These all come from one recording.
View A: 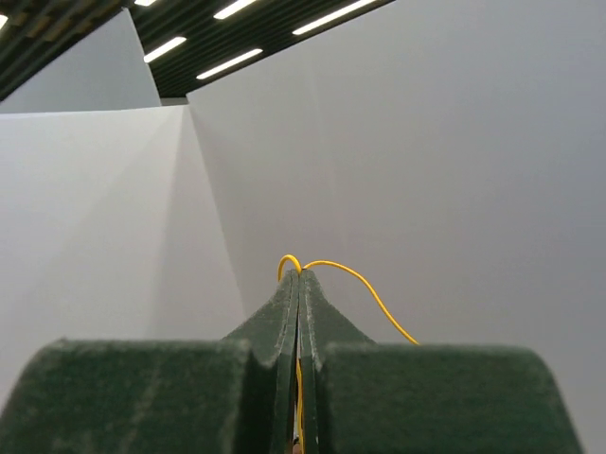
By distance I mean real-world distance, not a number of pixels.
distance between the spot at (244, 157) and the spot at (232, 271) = 13 inches.
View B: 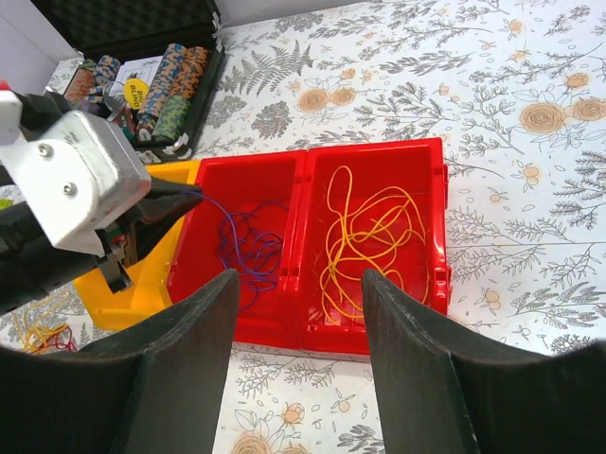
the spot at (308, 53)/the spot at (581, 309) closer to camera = The spot at (581, 309).
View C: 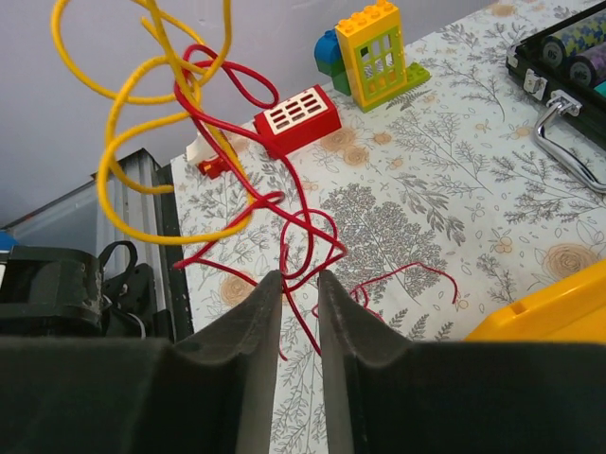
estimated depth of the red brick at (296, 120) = 18 inches.
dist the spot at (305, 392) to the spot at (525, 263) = 8 inches.
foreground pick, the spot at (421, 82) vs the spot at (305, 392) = The spot at (305, 392).
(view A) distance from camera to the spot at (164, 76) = 128 inches.
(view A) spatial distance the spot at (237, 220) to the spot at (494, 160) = 25 inches.
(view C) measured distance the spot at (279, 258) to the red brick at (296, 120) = 7 inches.
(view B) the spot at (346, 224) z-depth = 14 inches.
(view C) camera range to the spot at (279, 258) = 15 inches.
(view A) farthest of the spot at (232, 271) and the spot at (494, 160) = The spot at (232, 271).
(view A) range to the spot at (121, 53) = 41 inches.
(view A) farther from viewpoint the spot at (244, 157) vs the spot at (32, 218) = The spot at (244, 157).
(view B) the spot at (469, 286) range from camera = 13 inches.
